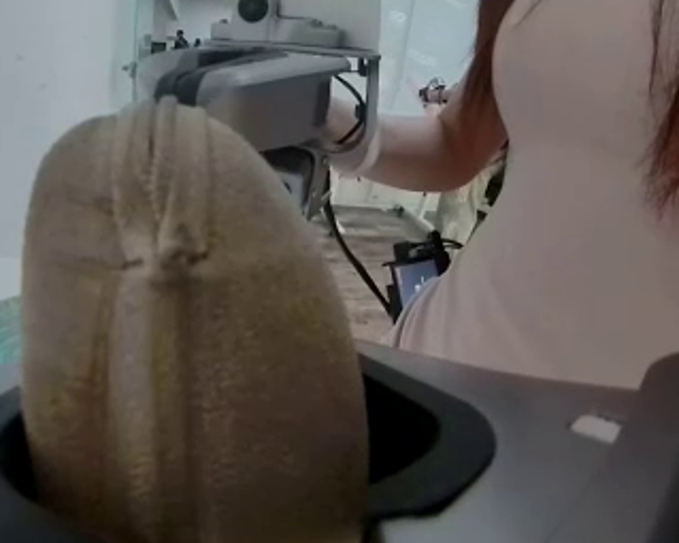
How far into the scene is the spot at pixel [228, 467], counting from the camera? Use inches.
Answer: 2.8
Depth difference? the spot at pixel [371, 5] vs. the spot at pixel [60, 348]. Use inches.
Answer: 3.2
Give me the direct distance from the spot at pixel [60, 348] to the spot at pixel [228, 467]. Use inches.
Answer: 1.8
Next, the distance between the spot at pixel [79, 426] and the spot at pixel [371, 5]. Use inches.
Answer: 8.0
